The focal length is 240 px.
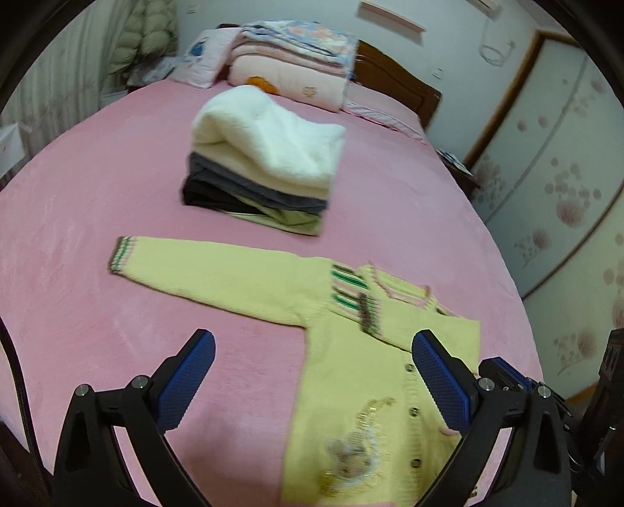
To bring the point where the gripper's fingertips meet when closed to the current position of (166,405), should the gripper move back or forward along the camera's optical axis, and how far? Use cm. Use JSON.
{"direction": "back", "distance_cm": 7.1}

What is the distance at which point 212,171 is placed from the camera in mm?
359

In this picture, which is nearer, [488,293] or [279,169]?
[279,169]

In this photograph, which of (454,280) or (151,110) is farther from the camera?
(151,110)

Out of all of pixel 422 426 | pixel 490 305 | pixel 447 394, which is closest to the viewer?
pixel 447 394

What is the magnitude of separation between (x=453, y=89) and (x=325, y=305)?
2057 mm

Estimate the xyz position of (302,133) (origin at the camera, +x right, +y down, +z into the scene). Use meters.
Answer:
(-0.016, -0.252, 0.414)

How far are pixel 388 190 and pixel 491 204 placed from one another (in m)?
1.421

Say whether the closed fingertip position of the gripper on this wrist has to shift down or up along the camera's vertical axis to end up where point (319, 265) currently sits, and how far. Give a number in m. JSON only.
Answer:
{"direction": "up", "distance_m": 0.034}

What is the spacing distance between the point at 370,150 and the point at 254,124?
0.660 meters

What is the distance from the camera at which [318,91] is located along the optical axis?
98.2cm

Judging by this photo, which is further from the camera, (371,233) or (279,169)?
(371,233)

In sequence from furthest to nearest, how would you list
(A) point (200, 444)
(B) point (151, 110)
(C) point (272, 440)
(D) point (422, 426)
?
(B) point (151, 110), (D) point (422, 426), (C) point (272, 440), (A) point (200, 444)

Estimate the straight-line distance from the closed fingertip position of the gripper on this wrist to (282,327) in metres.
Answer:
0.169

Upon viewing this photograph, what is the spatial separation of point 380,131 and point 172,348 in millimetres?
1368

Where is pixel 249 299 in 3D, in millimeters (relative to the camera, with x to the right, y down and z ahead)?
(-77, 44, 293)

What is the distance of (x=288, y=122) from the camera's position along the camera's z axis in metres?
0.440

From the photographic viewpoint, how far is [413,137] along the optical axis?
1.279 meters

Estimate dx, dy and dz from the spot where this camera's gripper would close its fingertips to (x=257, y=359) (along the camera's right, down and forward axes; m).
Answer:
(-0.061, 0.073, 0.123)

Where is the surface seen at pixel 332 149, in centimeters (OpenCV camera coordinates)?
(3.9, -20.4, 38.9)

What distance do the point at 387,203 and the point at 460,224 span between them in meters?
0.331

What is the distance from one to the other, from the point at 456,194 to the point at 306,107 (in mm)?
833

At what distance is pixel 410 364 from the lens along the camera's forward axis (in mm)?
308

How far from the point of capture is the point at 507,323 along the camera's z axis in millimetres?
461

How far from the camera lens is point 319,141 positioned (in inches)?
14.95

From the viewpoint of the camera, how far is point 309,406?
23.0 cm

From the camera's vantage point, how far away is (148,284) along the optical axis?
258 mm
